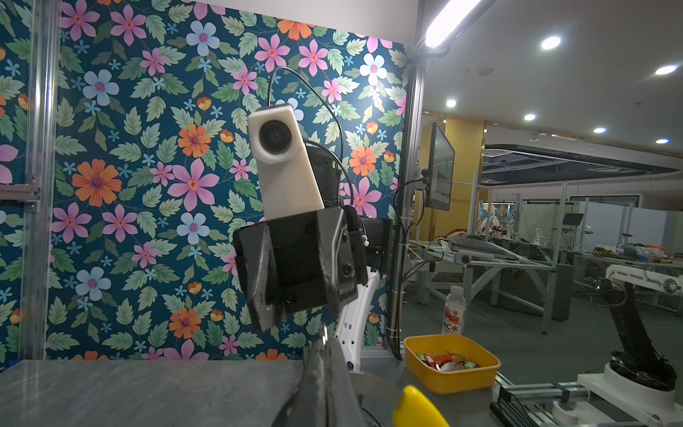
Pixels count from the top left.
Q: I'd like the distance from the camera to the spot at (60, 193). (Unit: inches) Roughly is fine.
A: 26 in
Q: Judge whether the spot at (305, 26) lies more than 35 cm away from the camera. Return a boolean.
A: true
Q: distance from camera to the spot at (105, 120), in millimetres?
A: 659 mm
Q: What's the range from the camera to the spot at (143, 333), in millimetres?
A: 699 mm
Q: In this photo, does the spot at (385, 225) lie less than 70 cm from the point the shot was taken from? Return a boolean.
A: true
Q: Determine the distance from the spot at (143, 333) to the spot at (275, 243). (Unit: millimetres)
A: 769 mm
